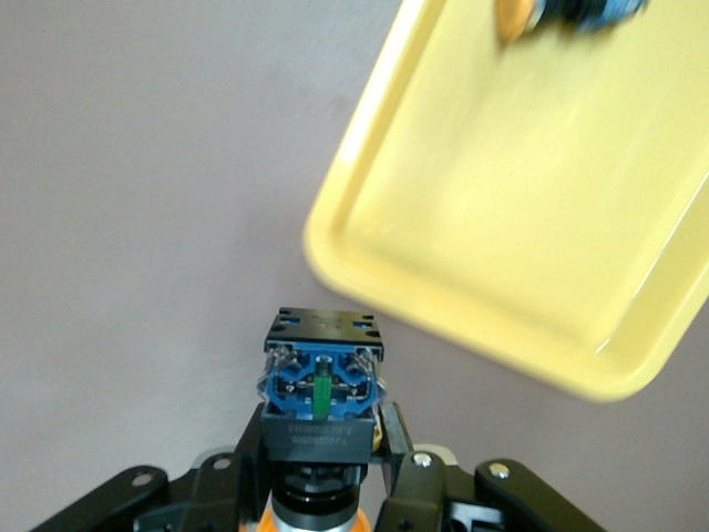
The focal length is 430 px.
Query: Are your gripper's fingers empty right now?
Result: No, they are holding something.
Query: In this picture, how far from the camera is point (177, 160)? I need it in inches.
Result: 11
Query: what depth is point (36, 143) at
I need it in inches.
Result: 11
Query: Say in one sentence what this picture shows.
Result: Your gripper is holding a black and blue component over a grey surface, beside a yellow tray with a similarly coloured part at its far end.
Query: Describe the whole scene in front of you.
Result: A black gripper is holding a part with a black and blue body and a bit of green in its middle, above a plain grey surface. A yellow tray with rounded corners fills much of the upper right. At the top edge of the view, another part with an orange end and a dark and blue body is partly visible in the tray.
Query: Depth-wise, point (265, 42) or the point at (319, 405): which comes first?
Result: point at (319, 405)
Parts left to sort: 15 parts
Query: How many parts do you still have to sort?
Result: 15 parts
